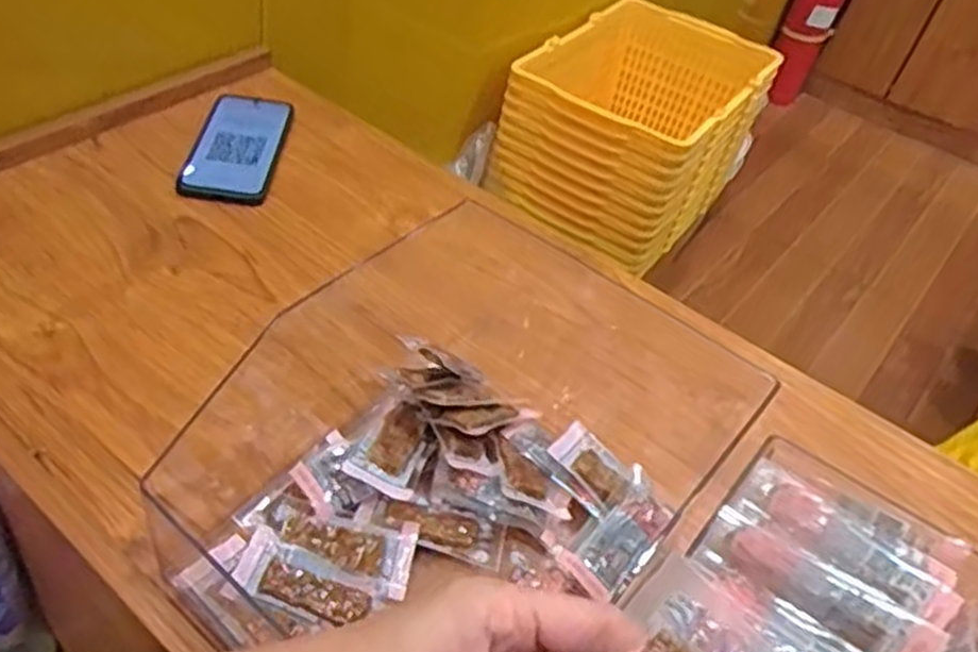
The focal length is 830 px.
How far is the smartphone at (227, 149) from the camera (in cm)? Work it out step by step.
Opposite edges: (253, 97), (216, 201)
True size across the line of sight ≈ 10.4 cm
Size in pixels = √((253 - 216)² + (201 - 97)²) = 110 px
Depth = focal length × true size / size in pixels = 830 × 10.4 / 110 = 78.5 cm
